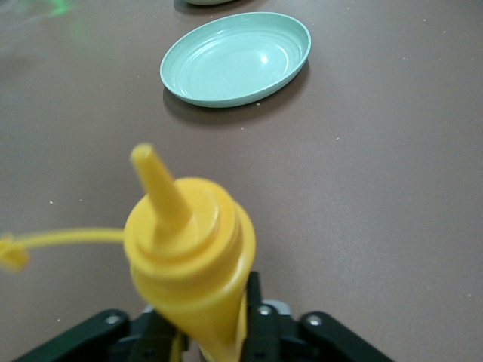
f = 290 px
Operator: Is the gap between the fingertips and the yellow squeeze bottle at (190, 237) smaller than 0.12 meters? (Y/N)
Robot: Y
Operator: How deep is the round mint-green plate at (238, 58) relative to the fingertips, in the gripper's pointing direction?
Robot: Around 10.3 inches to go.
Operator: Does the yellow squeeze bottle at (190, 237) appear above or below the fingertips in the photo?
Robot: In the photo, the yellow squeeze bottle at (190, 237) is above the fingertips.
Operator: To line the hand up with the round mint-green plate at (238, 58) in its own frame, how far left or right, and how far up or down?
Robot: It's 0.3 inches to the right and 7.9 inches up.
